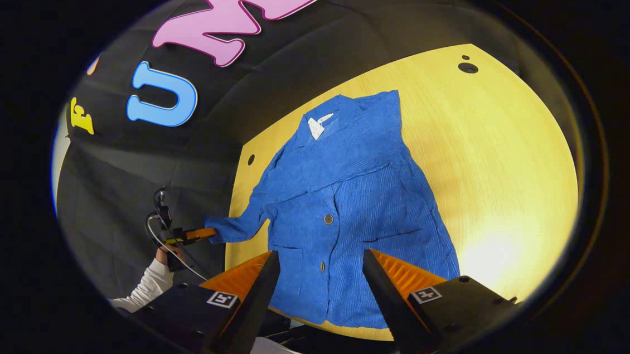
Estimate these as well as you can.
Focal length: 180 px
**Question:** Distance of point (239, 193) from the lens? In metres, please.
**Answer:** ~0.713 metres

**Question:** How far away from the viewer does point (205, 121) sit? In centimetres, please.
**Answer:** ~55.8 centimetres

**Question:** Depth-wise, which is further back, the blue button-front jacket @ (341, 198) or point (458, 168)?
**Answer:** the blue button-front jacket @ (341, 198)

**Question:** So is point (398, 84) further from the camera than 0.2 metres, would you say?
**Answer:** yes

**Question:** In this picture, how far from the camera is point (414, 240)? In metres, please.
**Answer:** ~0.227 metres

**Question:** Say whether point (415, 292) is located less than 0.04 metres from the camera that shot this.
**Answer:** no

